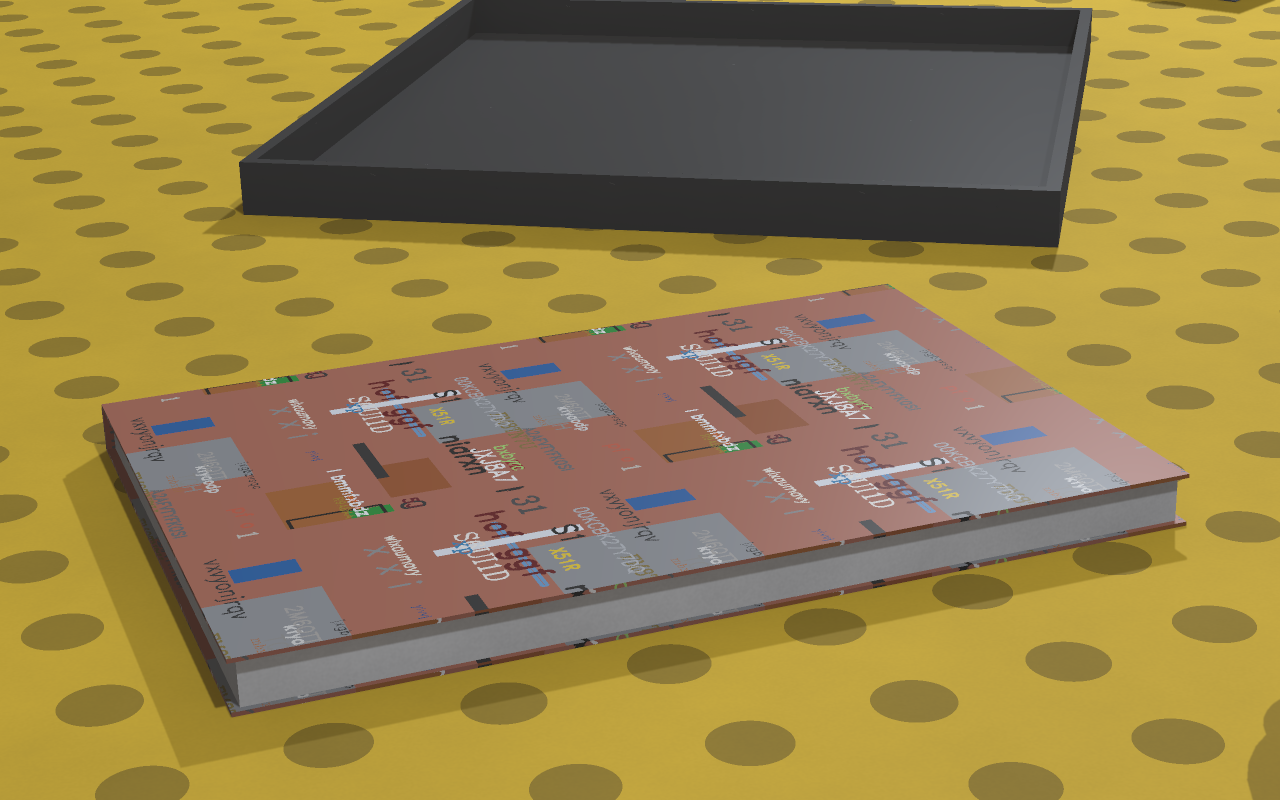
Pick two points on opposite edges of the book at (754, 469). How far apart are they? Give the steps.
Physical size ≈ 22.0 cm
Edge pixels: (159, 561), (1099, 417)
Size in pixels = sqrt((1099 - 159)^2 + (561 - 417)^2) = 951 px
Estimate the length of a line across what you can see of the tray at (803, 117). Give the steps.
Physical size ≈ 26.7 cm
Edge pixels: (326, 98), (1077, 128)
Size in pixels = sqrt((1077 - 326)^2 + (128 - 98)^2) = 752 px
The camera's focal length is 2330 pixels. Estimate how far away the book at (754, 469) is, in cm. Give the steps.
Distance = focal length * physical size / size in pixels = 2330 * 22.0 / 951 = 53.9 cm
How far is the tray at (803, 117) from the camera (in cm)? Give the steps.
Distance = focal length * physical size / size in pixels = 2330 * 26.7 / 752 = 82.7 cm
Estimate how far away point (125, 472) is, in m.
0.564
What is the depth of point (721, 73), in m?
0.924
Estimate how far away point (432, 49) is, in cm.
94.5
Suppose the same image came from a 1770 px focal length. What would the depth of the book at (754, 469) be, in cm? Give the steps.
Distance = focal length * physical size / size in pixels = 1770 * 22.0 / 951 = 40.9 cm
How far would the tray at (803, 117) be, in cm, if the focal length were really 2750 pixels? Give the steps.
Distance = focal length * physical size / size in pixels = 2750 * 26.7 / 752 = 97.6 cm
